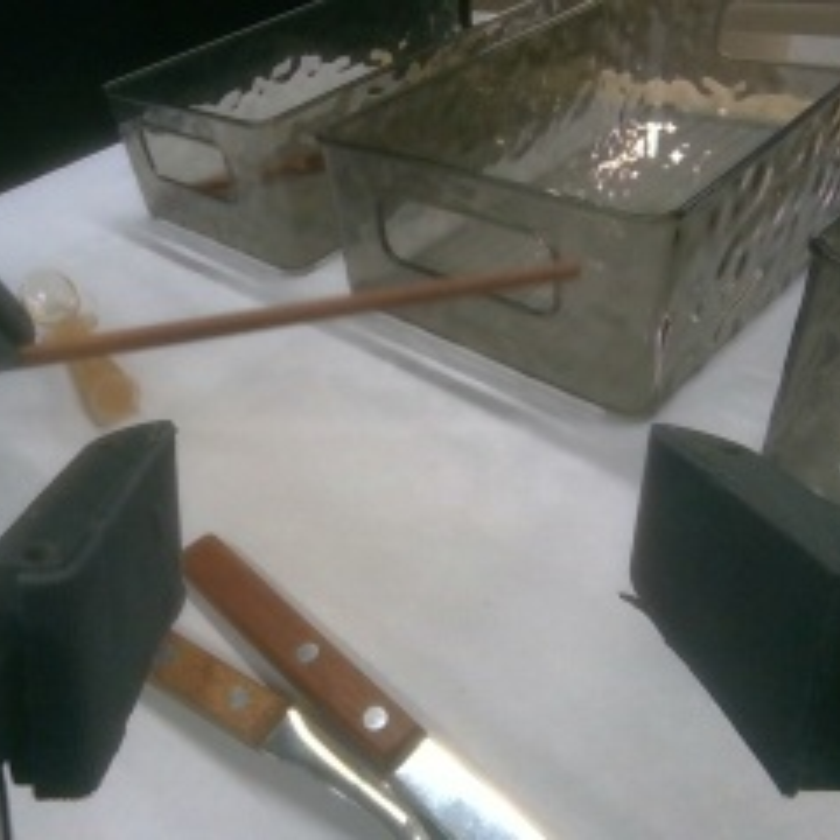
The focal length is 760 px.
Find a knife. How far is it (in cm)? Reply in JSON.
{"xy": [456, 799], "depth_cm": 16.6}
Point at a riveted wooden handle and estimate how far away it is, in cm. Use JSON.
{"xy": [362, 715], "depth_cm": 17.8}
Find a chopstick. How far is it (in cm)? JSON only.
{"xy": [201, 327], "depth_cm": 22.9}
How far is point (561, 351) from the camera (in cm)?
26.3
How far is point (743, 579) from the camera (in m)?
0.080
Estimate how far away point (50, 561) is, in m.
0.067
